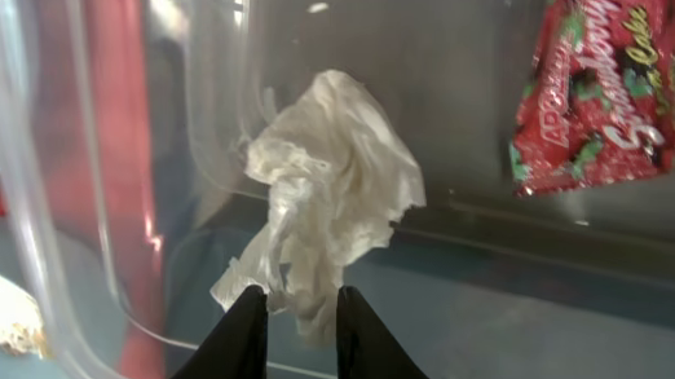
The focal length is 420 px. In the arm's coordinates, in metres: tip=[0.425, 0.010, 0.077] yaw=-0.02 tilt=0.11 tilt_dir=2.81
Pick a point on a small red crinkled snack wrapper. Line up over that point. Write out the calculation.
Small red crinkled snack wrapper: at (599, 137)
Where the gripper would land: (322, 164)
Gap right in the image ≈ 0.092 m
Gap up in the image ≈ 0.021 m
Image right, in the arm's axes = (cos(yaw), sin(yaw)) = (cos(-0.02), sin(-0.02)) = (1.000, -0.020)
Image up, in the arm's axes = (-sin(yaw), cos(yaw)) = (0.020, 1.000)
Move = gap right * image right + gap up * image up = 0.092 * (1.000, -0.020) + 0.021 * (0.020, 1.000) = (0.092, 0.019) m
New position = tip + move = (0.425, 0.010) + (0.092, 0.019) = (0.517, 0.029) m
Length of the move = sqrt(0.092^2 + 0.019^2) = 0.094 m
Already lined up (within 0.02 m)? 0.094 >= 0.02, so no
